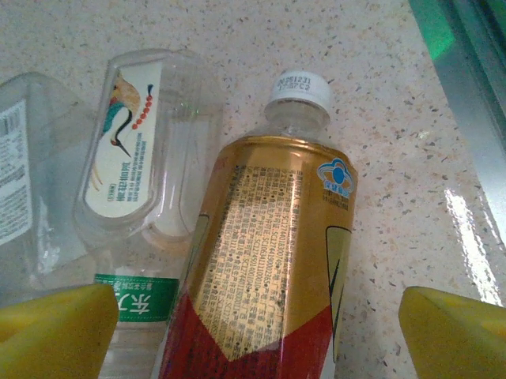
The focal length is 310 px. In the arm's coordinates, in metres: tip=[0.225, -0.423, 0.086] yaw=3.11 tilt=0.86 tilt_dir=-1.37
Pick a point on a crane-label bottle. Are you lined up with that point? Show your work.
Crane-label bottle: pixel (151, 151)
Going straight down, the gripper lands at: (261, 302)
Offset right in the picture ≈ -0.051 m
Offset up in the picture ≈ 0.062 m
Picture right, in the arm's axes = (cos(yaw), sin(yaw)) = (cos(3.11), sin(3.11)) = (-1.000, 0.032)
Picture up, in the arm's axes = (-sin(yaw), cos(yaw)) = (-0.032, -1.000)
Move = offset right × picture right + offset up × picture up = -0.051 × (-1.000, 0.032) + 0.062 × (-0.032, -1.000) = (0.049, -0.064) m
Target = tip + move = (0.225, -0.423) + (0.049, -0.064) = (0.274, -0.487) m
Distance to move = √(0.049² + (-0.064)²) = 0.081 m
Lined up (within 0.02 m)? 0.081 ≥ 0.02, so no
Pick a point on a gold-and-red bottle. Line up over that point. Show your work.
Gold-and-red bottle: pixel (269, 238)
Going straight down, the gripper lands at: (261, 302)
Offset right in the picture ≈ 0.003 m
Offset up in the picture ≈ 0.020 m
Picture right, in the arm's axes = (cos(yaw), sin(yaw)) = (cos(3.11), sin(3.11)) = (-1.000, 0.032)
Picture up, in the arm's axes = (-sin(yaw), cos(yaw)) = (-0.032, -1.000)
Move = offset right × picture right + offset up × picture up = 0.003 × (-1.000, 0.032) + 0.020 × (-0.032, -1.000) = (-0.004, -0.020) m
Target = tip + move = (0.225, -0.423) + (-0.004, -0.020) = (0.221, -0.443) m
Distance to move = √((-0.004)² + (-0.020)²) = 0.02040 m
Lined up already (within 0.02 m)? 0.02040 ≥ 0.02, so no
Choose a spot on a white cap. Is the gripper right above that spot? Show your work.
White cap: pixel (300, 88)
Going straight down, the gripper lands at: (261, 302)
Offset right in the picture ≈ 0.014 m
Offset up in the picture ≈ 0.091 m
Picture right, in the arm's axes = (cos(yaw), sin(yaw)) = (cos(3.11), sin(3.11)) = (-1.000, 0.032)
Picture up, in the arm's axes = (-sin(yaw), cos(yaw)) = (-0.032, -1.000)
Move = offset right × picture right + offset up × picture up = 0.014 × (-1.000, 0.032) + 0.091 × (-0.032, -1.000) = (-0.017, -0.091) m
Target = tip + move = (0.225, -0.423) + (-0.017, -0.091) = (0.208, -0.514) m
Distance to move = √((-0.017)² + (-0.091)²) = 0.093 m
Lined up (within 0.02 m)? 0.093 ≥ 0.02, so no
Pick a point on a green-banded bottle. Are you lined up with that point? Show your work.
Green-banded bottle: pixel (135, 303)
Going straight down, the gripper lands at: (261, 302)
Offset right in the picture ≈ -0.060 m
Offset up in the picture ≈ -0.001 m
Picture right, in the arm's axes = (cos(yaw), sin(yaw)) = (cos(3.11), sin(3.11)) = (-1.000, 0.032)
Picture up, in the arm's axes = (-sin(yaw), cos(yaw)) = (-0.032, -1.000)
Move = offset right × picture right + offset up × picture up = -0.060 × (-1.000, 0.032) + (-0.001) × (-0.032, -1.000) = (0.060, -0.001) m
Target = tip + move = (0.225, -0.423) + (0.060, -0.001) = (0.285, -0.424) m
Distance to move = √(0.060² + (-0.001)²) = 0.060 m
Lined up (within 0.02 m)? 0.060 ≥ 0.02, so no
